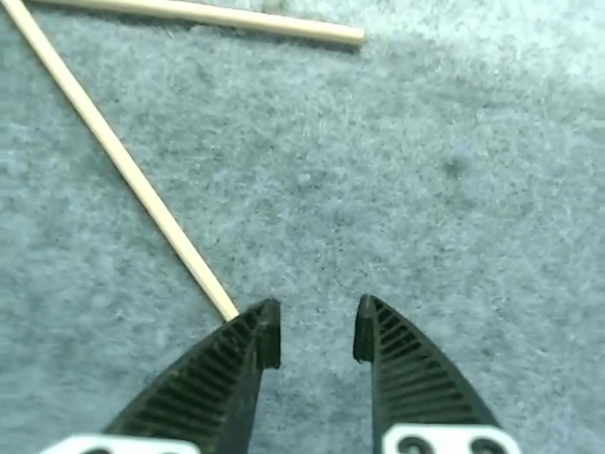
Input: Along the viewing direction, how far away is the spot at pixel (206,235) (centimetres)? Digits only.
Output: 14.8
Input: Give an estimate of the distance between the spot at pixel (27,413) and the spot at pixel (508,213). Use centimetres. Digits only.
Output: 17.8
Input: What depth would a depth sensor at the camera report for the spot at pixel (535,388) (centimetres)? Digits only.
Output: 15.3
